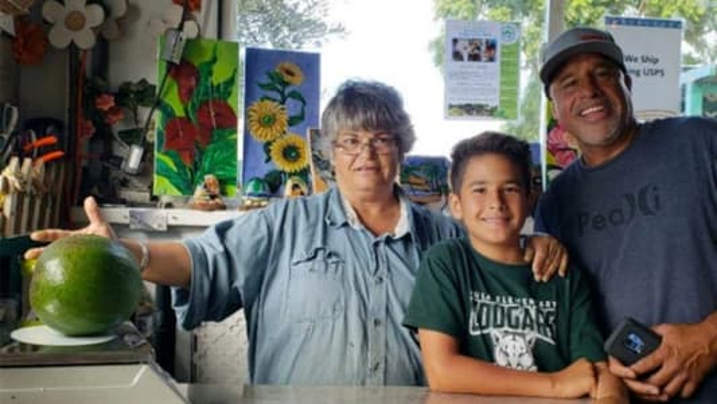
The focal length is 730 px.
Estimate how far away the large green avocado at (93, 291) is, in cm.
85.8
